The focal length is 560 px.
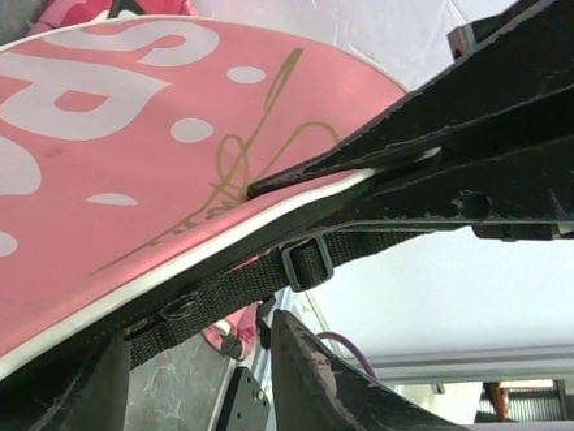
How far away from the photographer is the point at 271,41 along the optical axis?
33.0 cm

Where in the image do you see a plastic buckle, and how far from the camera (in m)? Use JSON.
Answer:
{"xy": [306, 261], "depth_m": 0.233}

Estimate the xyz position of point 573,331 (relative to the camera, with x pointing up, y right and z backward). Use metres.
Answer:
(-0.145, 0.349, -0.742)

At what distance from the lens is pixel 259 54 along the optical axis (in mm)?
316

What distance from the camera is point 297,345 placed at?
113 millimetres

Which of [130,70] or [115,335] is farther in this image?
[130,70]

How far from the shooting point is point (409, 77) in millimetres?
563

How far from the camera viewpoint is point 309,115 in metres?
0.269

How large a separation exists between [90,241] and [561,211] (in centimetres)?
12.8

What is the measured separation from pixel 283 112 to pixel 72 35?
143 millimetres

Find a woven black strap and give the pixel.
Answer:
(218, 292)

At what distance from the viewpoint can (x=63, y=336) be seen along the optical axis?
4.24 inches

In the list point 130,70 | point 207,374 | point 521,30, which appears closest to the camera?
point 521,30

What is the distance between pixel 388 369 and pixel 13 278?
73.5cm

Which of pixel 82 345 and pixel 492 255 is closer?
pixel 82 345

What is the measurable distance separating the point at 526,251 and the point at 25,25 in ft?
1.871

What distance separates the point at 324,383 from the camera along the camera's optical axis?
94mm

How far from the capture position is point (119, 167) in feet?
0.710

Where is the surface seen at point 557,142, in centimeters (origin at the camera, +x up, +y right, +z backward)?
(1.7, 6.2, -14.3)
